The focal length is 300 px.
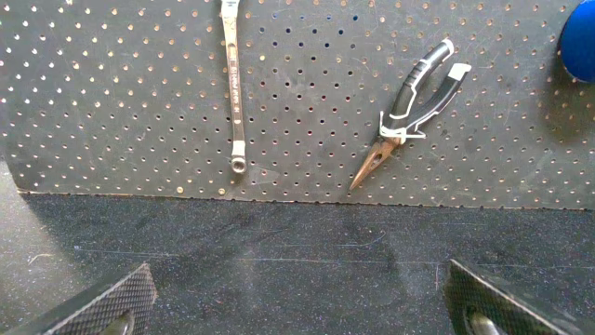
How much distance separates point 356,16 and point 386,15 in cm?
2.8

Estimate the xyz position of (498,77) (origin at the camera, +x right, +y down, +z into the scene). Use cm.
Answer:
(21.4, -9.4, 30.9)

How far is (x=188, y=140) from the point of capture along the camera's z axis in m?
0.353

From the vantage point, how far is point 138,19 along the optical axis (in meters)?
0.296

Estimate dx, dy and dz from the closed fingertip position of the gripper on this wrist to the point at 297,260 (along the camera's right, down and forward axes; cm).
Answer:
(0.6, 5.9, 21.4)

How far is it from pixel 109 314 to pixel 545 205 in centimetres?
48.1

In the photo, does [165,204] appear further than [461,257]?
Yes

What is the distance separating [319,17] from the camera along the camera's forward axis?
29.1 cm

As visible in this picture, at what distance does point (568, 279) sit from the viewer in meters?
0.292

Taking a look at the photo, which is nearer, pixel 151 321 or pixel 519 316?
pixel 519 316

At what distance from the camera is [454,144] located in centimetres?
34.7

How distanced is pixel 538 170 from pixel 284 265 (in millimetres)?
324

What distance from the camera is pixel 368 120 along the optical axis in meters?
0.337

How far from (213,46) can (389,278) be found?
0.958ft

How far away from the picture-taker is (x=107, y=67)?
31.7 cm

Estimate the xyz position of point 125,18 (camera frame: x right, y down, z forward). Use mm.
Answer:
(-166, -149, 296)

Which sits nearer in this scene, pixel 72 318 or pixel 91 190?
pixel 72 318

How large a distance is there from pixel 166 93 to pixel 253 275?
21.4cm

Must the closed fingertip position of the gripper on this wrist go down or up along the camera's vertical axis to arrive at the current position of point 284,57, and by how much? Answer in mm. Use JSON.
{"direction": "up", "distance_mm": 150}

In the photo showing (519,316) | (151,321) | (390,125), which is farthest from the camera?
(390,125)

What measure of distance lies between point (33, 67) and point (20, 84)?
1.04 inches

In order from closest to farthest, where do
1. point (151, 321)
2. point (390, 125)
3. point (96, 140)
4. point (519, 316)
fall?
1. point (519, 316)
2. point (151, 321)
3. point (390, 125)
4. point (96, 140)

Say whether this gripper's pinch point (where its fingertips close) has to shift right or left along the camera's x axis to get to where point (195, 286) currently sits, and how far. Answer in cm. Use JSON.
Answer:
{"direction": "left", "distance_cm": 9.0}

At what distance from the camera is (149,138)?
35.3cm

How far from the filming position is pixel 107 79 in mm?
323

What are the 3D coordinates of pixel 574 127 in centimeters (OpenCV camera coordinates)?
(31.4, -4.5, 33.2)

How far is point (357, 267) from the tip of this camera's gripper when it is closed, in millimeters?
228
